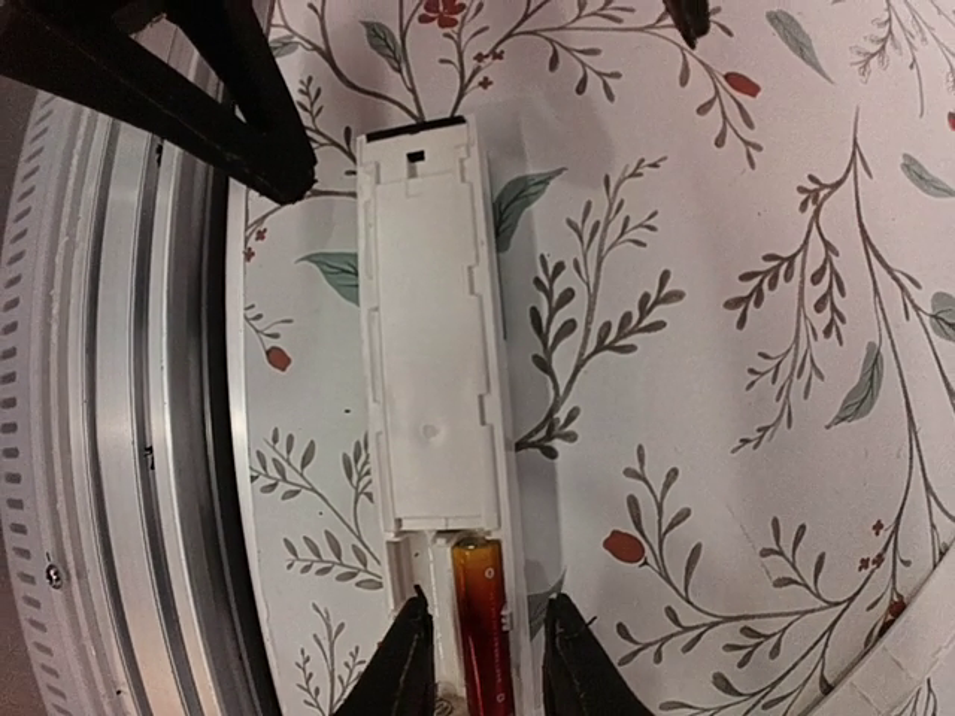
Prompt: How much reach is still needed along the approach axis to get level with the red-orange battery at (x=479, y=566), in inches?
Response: 0.3 inches in the pointing direction.

